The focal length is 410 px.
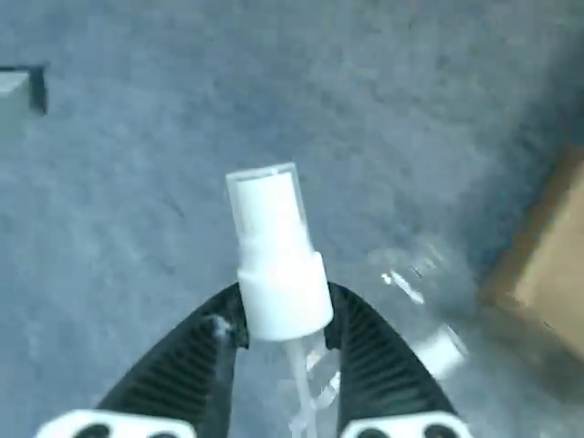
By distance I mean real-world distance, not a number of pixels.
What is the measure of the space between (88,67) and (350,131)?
0.16 metres

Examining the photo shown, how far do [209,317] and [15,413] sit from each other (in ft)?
0.68

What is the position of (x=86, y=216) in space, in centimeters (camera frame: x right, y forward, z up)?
(-12.4, 23.7, 0.2)

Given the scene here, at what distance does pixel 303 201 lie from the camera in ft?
0.73

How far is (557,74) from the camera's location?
0.21m

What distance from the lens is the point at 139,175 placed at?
0.23m

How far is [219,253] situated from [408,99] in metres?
0.13

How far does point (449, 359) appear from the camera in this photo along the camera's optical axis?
207 mm

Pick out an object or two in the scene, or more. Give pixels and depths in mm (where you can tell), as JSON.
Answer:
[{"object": "clear bottle", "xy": [415, 292]}, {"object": "cardboard box", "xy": [547, 265], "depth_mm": 166}, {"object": "grey carpet", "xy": [109, 183], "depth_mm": 237}]

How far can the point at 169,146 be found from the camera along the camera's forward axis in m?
0.23

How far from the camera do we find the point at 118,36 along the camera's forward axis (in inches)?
9.60

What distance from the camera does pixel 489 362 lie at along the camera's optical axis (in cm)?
20.5

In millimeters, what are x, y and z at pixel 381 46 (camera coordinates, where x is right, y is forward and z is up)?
(43, 225, 94)

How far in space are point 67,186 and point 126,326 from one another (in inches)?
3.48

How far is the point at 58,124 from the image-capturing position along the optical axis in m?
0.24
